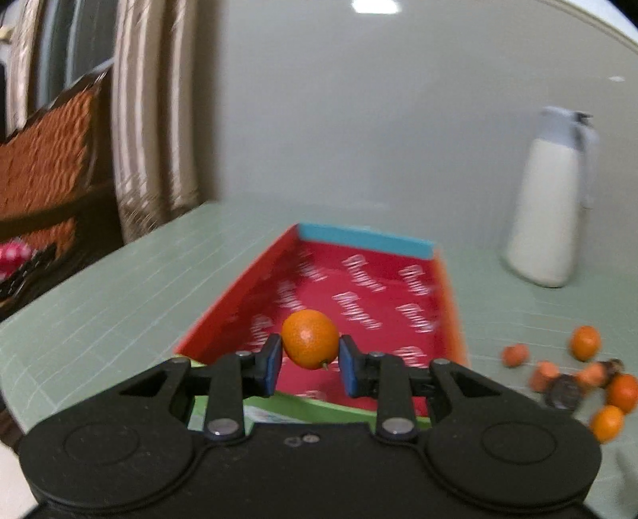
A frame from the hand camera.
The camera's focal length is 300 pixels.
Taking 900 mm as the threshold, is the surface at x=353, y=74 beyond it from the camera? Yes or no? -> no
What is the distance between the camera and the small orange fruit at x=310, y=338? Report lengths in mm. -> Around 136 mm.
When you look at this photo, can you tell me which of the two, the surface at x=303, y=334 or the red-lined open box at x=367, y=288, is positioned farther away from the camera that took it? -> The red-lined open box at x=367, y=288 is more distant.
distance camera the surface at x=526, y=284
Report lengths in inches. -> 14.0 in or so.
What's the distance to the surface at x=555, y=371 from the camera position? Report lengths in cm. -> 18.0 cm, roughly.
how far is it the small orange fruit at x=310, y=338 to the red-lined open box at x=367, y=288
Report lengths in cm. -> approx 20.3 cm
